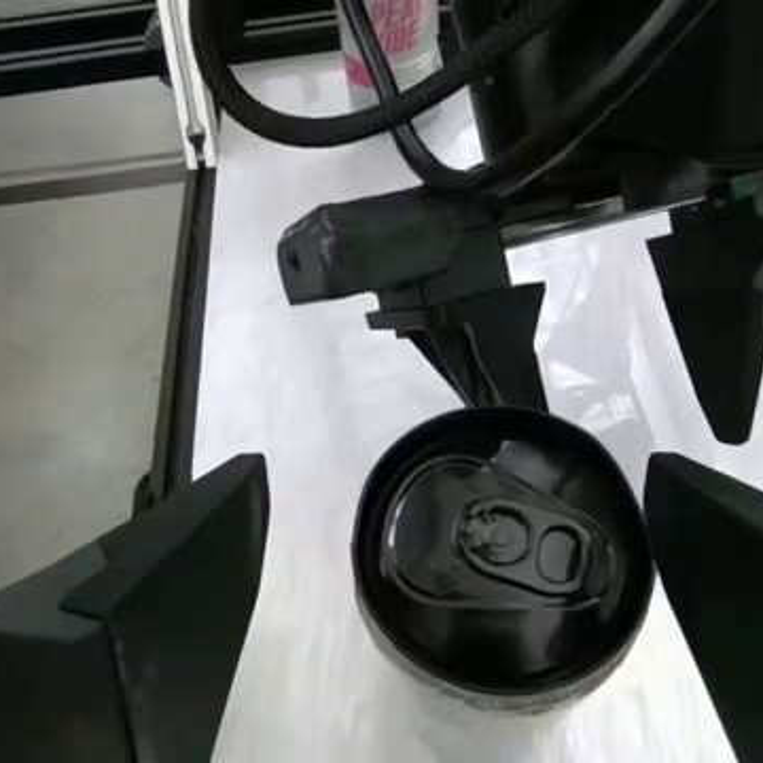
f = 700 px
Q: Taking min over x of the image's centre point and the dark lid, which would be picked, the object or the centre?
A: the centre
Q: If someone blew on the dark lid from the side facing the middle of the photo, which way would it drift in the image, left or right?
A: right
